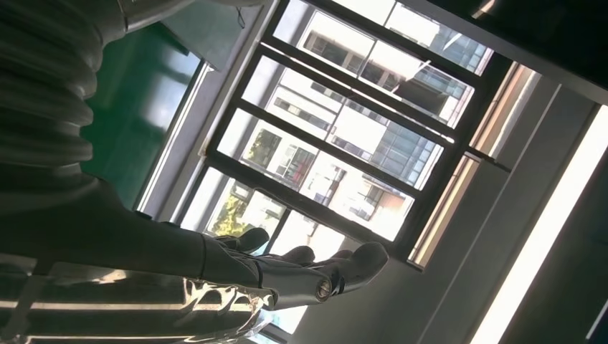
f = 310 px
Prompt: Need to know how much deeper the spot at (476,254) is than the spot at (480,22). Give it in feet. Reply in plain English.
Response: By about 6.5 ft.

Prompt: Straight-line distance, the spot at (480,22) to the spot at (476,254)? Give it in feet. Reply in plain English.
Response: About 7.9 ft apart.

